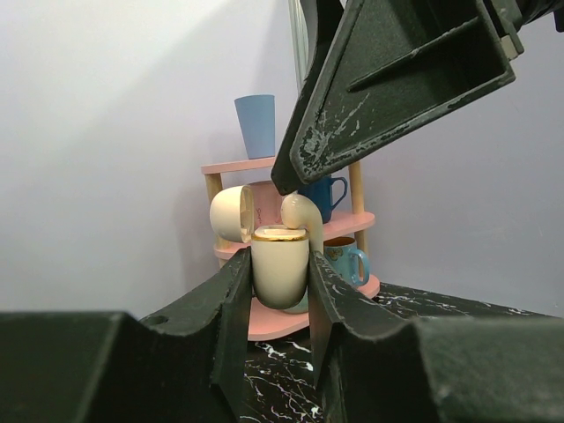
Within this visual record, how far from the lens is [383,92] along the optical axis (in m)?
0.123

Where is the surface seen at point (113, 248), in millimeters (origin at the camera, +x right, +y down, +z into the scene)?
(-338, 66, 679)

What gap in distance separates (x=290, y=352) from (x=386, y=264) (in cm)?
43.0

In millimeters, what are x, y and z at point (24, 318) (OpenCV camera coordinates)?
(-26, 10, 34)

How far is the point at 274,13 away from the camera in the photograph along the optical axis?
3.060 ft

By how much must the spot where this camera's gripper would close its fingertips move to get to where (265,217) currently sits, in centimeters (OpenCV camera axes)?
(-3.5, -1.4, 58.2)

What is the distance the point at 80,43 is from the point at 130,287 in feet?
1.555

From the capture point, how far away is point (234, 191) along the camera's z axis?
128mm

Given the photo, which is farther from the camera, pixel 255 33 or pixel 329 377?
pixel 255 33

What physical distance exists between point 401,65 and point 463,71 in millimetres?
25

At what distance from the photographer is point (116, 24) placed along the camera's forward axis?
2.150ft

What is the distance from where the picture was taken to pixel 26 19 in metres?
0.560

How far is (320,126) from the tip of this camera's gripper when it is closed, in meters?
0.060

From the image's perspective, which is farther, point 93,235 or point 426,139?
point 426,139

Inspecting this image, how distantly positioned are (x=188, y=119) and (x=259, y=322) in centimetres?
47.3

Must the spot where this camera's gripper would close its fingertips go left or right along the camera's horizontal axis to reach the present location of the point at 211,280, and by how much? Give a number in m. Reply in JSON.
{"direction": "left", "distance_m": 0.020}

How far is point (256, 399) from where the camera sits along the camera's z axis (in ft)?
1.729

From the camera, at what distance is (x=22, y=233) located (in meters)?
0.573

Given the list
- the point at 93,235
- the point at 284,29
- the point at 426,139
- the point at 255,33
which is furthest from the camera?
the point at 284,29

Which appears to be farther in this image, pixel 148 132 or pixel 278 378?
pixel 148 132

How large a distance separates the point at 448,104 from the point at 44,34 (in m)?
0.705

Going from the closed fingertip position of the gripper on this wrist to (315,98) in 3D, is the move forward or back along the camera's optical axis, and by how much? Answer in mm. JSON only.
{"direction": "back", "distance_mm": 31}

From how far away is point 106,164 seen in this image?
2.161 feet

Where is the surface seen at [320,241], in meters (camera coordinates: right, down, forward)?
(0.015, 0.011, 0.143)

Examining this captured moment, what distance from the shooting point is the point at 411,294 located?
817mm

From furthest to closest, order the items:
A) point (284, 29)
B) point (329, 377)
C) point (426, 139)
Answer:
point (284, 29)
point (426, 139)
point (329, 377)

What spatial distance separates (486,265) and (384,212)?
27.1cm
